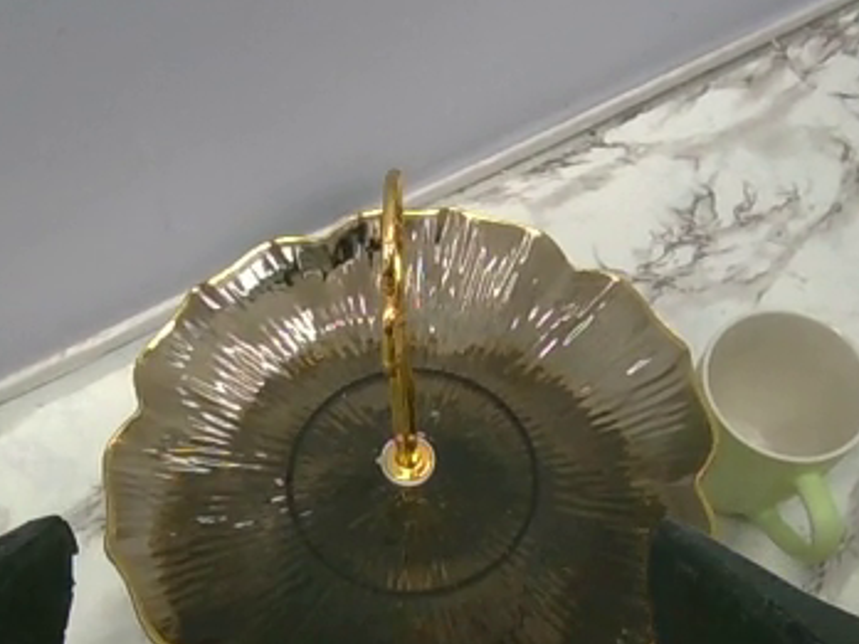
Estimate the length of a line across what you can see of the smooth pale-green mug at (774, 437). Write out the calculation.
Actual size ≈ 10.7 cm
Endpoints: (755, 522), (803, 318)
Apparent size = √((803 − 755)² + (522 − 318)²) = 210 px
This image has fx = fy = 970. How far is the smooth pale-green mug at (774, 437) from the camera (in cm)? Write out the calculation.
Depth = focal length × actual size / apparent size = 970 × 10.7 / 210 = 49.4 cm
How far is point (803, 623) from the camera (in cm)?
9.9
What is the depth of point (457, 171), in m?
0.640
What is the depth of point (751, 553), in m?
0.521
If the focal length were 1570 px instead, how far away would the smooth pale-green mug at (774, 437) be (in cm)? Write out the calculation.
Depth = focal length × actual size / apparent size = 1570 × 10.7 / 210 = 80.0 cm
